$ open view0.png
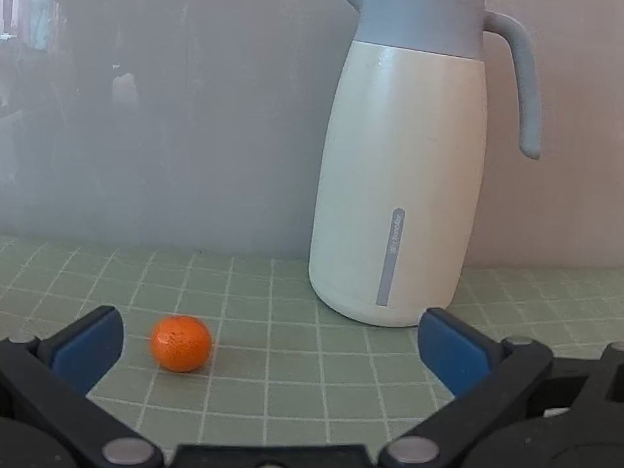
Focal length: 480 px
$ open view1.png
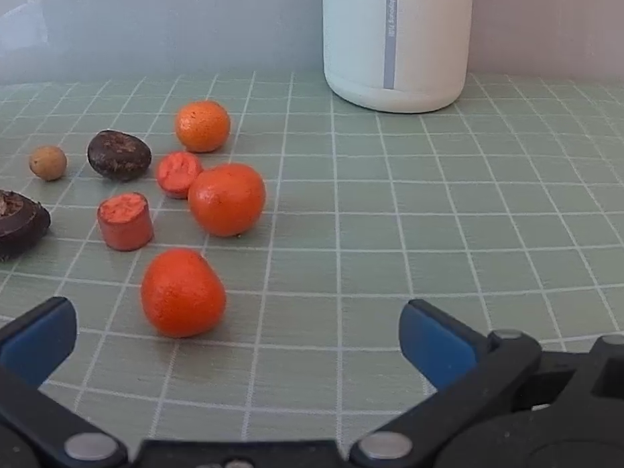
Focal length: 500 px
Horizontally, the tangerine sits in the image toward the left.
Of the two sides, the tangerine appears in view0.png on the left.
